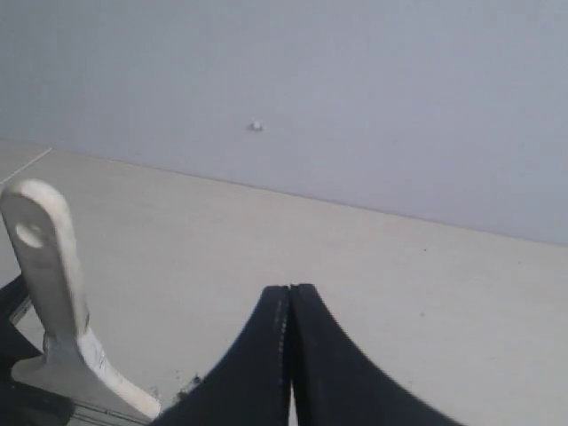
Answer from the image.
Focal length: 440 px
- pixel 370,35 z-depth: 51 centimetres.
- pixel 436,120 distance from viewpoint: 55 centimetres.
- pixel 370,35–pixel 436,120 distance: 13 centimetres.
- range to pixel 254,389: 7 centimetres.
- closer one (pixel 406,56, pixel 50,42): Pixel 406,56.
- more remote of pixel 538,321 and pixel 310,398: Pixel 538,321.
